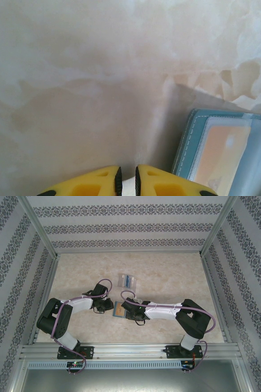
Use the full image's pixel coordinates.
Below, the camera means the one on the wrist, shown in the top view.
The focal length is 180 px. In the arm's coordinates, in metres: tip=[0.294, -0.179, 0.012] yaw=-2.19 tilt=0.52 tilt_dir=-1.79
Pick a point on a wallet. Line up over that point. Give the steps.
Wallet: at (187, 147)
Where the gripper would land: (127, 172)
Offset right in the picture ≈ 0.026 m
Offset up in the picture ≈ 0.015 m
Picture right, in the arm's axes = (cos(yaw), sin(yaw)) = (cos(-2.19), sin(-2.19)) = (-0.580, -0.814)
Picture up, in the arm's axes = (-sin(yaw), cos(yaw)) = (0.814, -0.580)
Move = offset right × picture right + offset up × picture up = 0.026 × (-0.580, -0.814) + 0.015 × (0.814, -0.580) = (-0.003, -0.030) m
New position = tip + move = (0.294, -0.179) + (-0.003, -0.030) = (0.291, -0.209) m
Length of the move = √((-0.003)² + (-0.030)²) = 0.030 m
Lined up before the move (within 0.02 m)? 0.030 ≥ 0.02, so no
